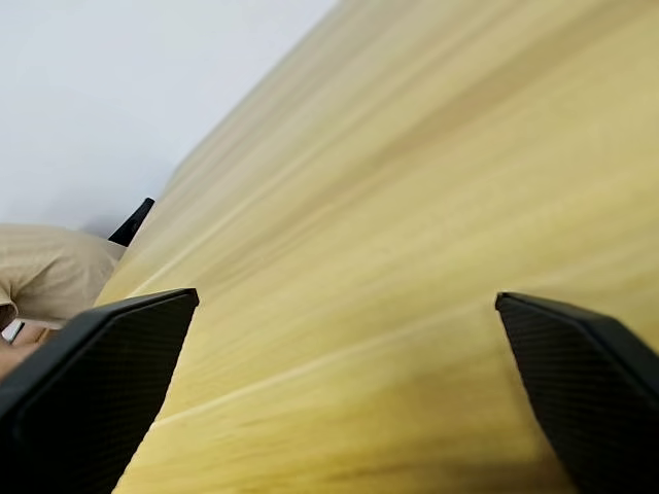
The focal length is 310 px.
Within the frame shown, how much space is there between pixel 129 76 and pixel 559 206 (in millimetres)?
653

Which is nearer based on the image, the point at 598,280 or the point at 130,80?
the point at 598,280

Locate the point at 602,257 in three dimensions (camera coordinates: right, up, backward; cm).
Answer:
(8.5, 0.3, -9.9)

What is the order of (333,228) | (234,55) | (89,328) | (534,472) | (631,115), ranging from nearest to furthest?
1. (89,328)
2. (534,472)
3. (631,115)
4. (333,228)
5. (234,55)

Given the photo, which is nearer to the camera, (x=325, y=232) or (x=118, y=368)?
(x=118, y=368)

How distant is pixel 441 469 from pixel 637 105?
0.149 metres

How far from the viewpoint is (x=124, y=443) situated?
6.7 cm

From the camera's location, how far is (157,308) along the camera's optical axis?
0.258 ft

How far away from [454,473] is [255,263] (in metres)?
0.182

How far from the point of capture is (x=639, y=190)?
0.332ft

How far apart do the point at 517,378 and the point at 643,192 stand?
0.240 ft

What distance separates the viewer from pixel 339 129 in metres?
0.260

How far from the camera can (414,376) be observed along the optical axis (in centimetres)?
11.4

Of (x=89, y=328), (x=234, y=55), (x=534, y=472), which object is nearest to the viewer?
(x=89, y=328)

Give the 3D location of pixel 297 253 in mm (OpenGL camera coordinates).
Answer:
(-25, 9, -207)

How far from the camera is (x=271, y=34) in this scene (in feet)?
1.580

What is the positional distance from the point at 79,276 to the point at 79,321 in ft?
2.759

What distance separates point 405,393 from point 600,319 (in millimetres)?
68

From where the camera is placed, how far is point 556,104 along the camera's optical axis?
0.139m

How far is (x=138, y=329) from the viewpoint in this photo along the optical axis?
0.234ft

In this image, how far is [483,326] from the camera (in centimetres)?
10.9

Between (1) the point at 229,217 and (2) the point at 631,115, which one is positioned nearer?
(2) the point at 631,115

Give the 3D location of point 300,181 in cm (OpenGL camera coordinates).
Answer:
(-2.9, 7.1, -25.8)
